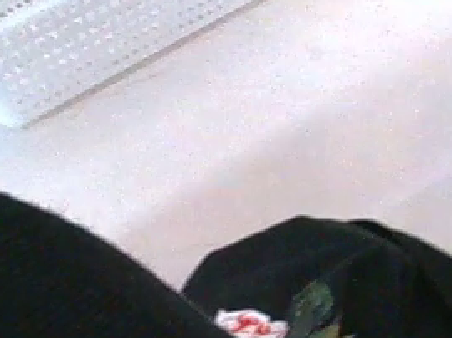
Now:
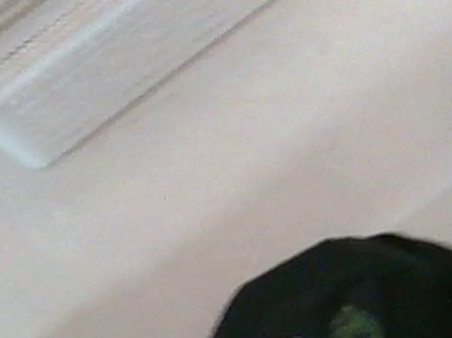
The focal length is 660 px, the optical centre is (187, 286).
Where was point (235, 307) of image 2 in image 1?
[200, 273]
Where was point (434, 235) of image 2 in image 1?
[410, 232]
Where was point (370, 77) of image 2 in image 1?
[361, 75]
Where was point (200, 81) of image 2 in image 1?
[189, 61]
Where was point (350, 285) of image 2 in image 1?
[320, 261]
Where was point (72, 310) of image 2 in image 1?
hidden
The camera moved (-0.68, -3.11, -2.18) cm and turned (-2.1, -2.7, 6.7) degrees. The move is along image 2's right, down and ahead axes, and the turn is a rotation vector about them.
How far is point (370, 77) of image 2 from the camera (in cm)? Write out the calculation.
In image 1: (361, 75)
Lens distortion: small
With the camera's turn undone = (361, 75) rotated by (2.1, 2.7, -6.7) degrees = (369, 24)
Parallax in y = 24 − 77 = -53 px
Pixels from centre = 24 − 286 = -262 px
Depth = (focal length × move down − pixels from centre × move ahead) ÷ parallax = (660 × (-3.11) − (-262) × (-2.18)) ÷ (-53) = (-2052.6 − 571.16) ÷ (-53) = -2623.76 ÷ (-53) = 49.5 cm
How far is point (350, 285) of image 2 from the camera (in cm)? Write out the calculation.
In image 1: (320, 261)
Lens distortion: small
With the camera's turn undone = (320, 261) rotated by (2.1, 2.7, -6.7) degrees = (348, 219)
Parallax in y = 219 − 285 = -66 px
Pixels from centre = 219 − 286 = -67 px
Depth = (focal length × move down − pixels from centre × move ahead) ÷ parallax = (660 × (-3.11) − (-67) × (-2.18)) ÷ (-66) = (-2052.6 − 146.06) ÷ (-66) = -2198.66 ÷ (-66) = 33.3 cm
